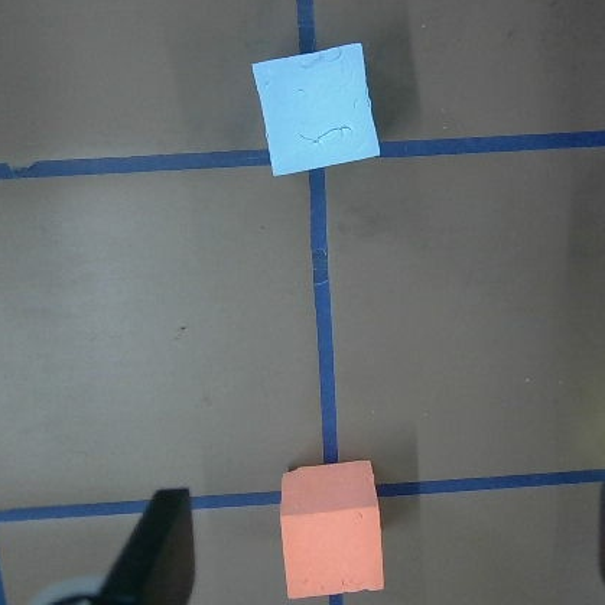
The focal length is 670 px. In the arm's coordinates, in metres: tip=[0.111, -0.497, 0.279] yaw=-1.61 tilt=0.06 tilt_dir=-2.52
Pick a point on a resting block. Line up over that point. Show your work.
Resting block: at (331, 521)
Where the gripper would land: (344, 277)
Offset right in the picture ~ -0.012 m
Offset up in the picture ~ -0.144 m
Picture right, in the arm's axes = (cos(yaw), sin(yaw)) = (cos(-1.61), sin(-1.61)) = (-0.039, -0.999)
Picture up, in the arm's axes = (-sin(yaw), cos(yaw)) = (0.999, -0.039)
Move = offset right * picture right + offset up * picture up = -0.012 * (-0.039, -0.999) + (-0.144) * (0.999, -0.039) = (-0.143, 0.018) m
New position = tip + move = (0.111, -0.497) + (-0.143, 0.018) = (-0.032, -0.479) m
Length of the move = sqrt((-0.143)**2 + 0.018**2) = 0.144 m
Lined up before the move (within 0.02 m)? 0.144 >= 0.02, so no
